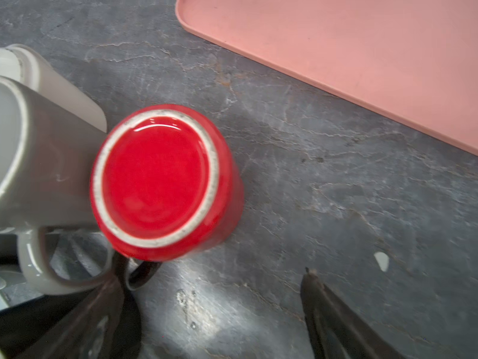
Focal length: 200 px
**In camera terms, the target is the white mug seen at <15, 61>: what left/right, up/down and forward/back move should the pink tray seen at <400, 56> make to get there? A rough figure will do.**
left by 31 cm, down by 2 cm and back by 2 cm

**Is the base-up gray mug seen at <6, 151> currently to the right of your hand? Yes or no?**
no

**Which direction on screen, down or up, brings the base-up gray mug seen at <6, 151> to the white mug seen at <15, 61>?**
up

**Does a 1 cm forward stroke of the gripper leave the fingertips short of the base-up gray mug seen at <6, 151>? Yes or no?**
yes

